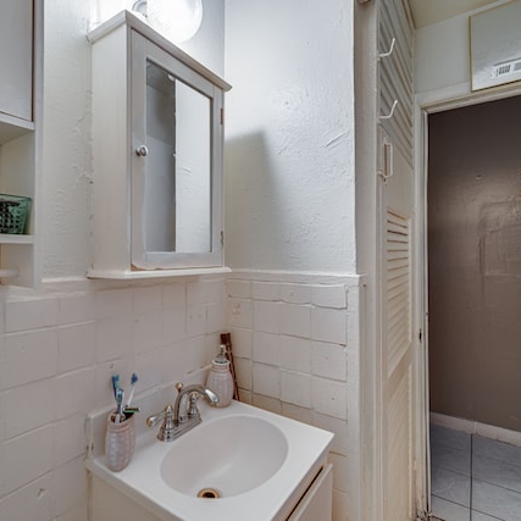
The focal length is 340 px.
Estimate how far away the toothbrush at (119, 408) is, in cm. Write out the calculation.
Edges: (120, 388), (118, 423)
Physical size across the view ≈ 8.4 cm
Size in pixels = sqrt((120 - 118)^2 + (423 - 388)^2) = 35 px
Depth = focal length * physical size / size in pixels = 340 * 8.4 / 35 = 81.6 cm
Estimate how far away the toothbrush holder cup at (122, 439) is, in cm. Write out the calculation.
Edges: (122, 413), (117, 472)
Physical size across the view ≈ 13.9 cm
Size in pixels = sqrt((122 - 117)^2 + (472 - 413)^2) = 59 px
Depth = focal length * physical size / size in pixels = 340 * 13.9 / 59 = 80.1 cm
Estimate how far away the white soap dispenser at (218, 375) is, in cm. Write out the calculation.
Edges: (219, 346), (229, 405)
Physical size across the view ≈ 19.9 cm
Size in pixels = sqrt((229 - 219)^2 + (405 - 346)^2) = 60 px
Depth = focal length * physical size / size in pixels = 340 * 19.9 / 60 = 112.8 cm
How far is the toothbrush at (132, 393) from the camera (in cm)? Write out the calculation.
Edges: (136, 373), (128, 408)
Physical size across the view ≈ 9.7 cm
Size in pixels = sqrt((136 - 128)^2 + (408 - 373)^2) = 36 px
Depth = focal length * physical size / size in pixels = 340 * 9.7 / 36 = 91.6 cm
